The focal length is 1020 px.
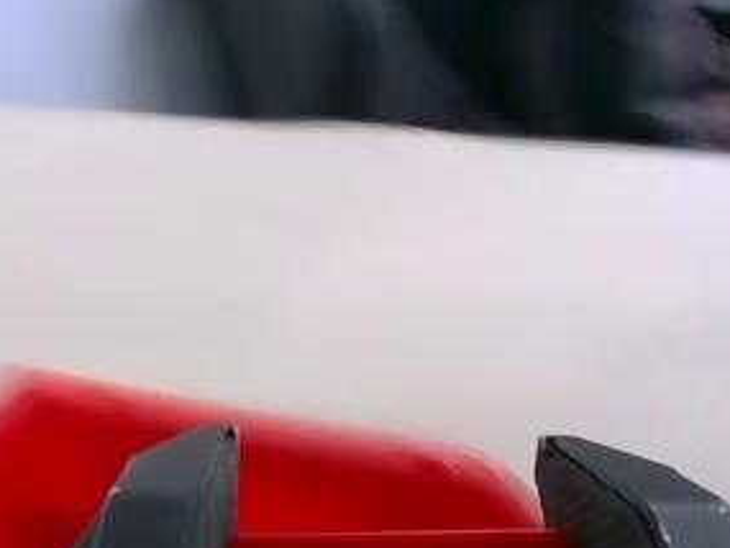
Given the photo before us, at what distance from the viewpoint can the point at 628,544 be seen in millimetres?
76

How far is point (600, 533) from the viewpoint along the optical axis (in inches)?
3.23

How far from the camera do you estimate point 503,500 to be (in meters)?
0.24

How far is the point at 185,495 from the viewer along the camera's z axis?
0.08 m

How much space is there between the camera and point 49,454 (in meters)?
0.28

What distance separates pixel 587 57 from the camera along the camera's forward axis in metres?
0.96

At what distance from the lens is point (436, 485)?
24.1 centimetres

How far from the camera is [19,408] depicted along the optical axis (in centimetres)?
27.6
